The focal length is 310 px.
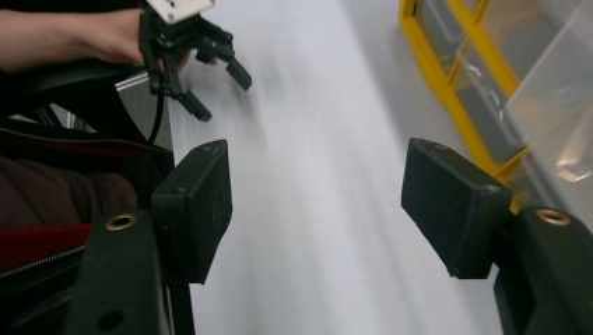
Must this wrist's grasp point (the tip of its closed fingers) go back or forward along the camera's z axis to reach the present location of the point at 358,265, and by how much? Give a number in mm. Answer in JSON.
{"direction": "forward", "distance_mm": 222}

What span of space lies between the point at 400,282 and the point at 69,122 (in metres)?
1.59

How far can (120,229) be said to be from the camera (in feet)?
0.23

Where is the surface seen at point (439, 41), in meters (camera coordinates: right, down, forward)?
(0.169, -0.149, 0.356)

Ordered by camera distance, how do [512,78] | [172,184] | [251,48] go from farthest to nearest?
1. [251,48]
2. [512,78]
3. [172,184]

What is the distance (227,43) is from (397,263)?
1.082 feet

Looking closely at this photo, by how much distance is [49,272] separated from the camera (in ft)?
1.00

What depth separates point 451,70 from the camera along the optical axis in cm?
34.3

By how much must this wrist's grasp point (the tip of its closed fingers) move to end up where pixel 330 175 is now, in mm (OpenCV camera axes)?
(34, 3, 266)

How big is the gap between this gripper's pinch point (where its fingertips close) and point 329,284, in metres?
0.25

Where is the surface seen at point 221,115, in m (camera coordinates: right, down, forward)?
(-0.109, -0.076, 0.445)

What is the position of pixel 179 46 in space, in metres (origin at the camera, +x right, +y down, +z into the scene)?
(-0.135, -0.141, 0.353)

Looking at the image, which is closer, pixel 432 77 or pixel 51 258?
pixel 51 258

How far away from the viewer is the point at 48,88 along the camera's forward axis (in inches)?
16.48

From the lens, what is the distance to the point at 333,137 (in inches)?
15.62

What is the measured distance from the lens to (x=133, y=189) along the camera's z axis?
45.5 centimetres

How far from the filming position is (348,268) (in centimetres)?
33.5

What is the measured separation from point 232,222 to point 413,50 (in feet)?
1.11

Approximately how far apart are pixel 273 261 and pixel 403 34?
0.36 metres

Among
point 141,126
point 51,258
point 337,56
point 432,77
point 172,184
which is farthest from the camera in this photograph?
point 141,126

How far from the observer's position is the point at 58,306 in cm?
30.2

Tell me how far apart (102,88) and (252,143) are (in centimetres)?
25.4

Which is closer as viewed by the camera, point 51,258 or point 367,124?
point 51,258

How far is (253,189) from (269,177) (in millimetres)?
24

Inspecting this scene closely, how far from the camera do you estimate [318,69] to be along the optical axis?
17.44 inches

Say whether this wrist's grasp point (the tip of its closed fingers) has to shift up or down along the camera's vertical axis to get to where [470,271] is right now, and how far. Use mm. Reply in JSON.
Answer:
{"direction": "down", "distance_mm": 21}

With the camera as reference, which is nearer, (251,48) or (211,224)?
(211,224)
